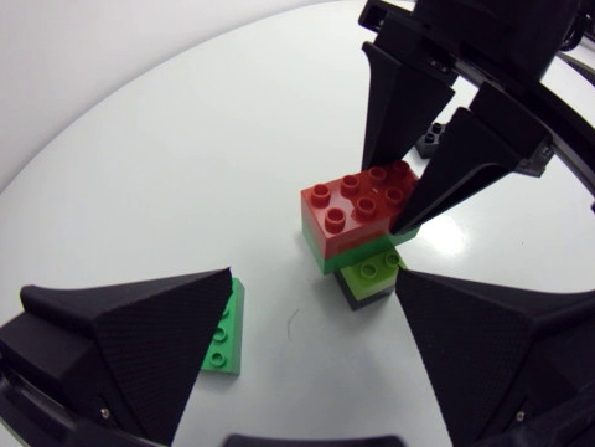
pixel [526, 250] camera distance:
0.183 m
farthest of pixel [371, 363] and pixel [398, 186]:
pixel [371, 363]
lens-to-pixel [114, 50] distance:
0.397 m
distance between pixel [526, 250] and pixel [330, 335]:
0.181 m
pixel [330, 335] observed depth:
0.173 m
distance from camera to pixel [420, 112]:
0.128 m
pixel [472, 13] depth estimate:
0.059 m
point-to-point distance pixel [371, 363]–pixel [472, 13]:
0.187 m
